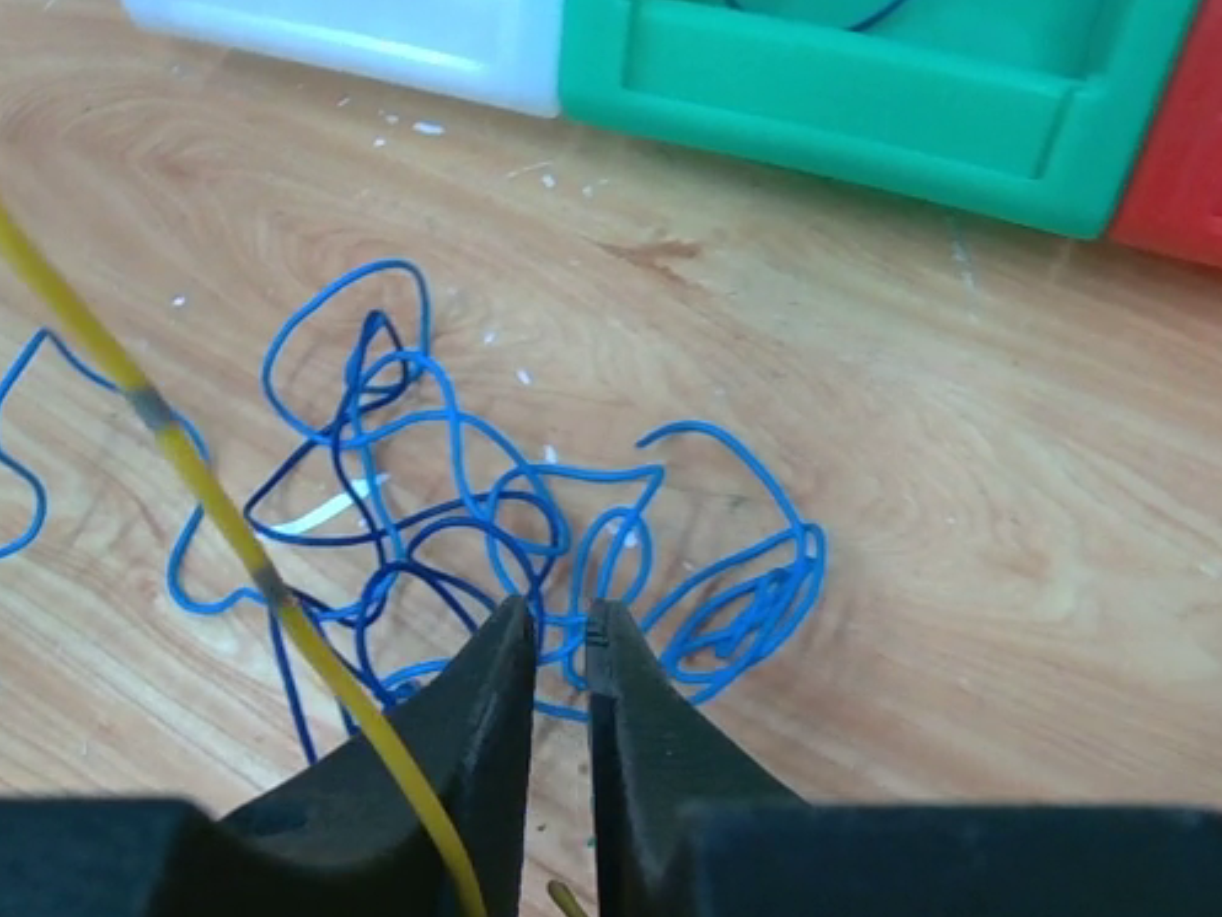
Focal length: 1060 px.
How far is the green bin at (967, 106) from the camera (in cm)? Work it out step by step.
Physical size ≈ 12.1 cm
Opposite edges: (561, 72), (1169, 72)
Size in pixels = 1169 − 561 = 608 px
Distance = focal length × physical size ÷ size in pixels = 1060 × 12.1 ÷ 608 = 21.1 cm
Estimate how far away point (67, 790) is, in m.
0.233
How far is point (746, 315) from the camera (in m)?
0.249
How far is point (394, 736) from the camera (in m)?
0.093
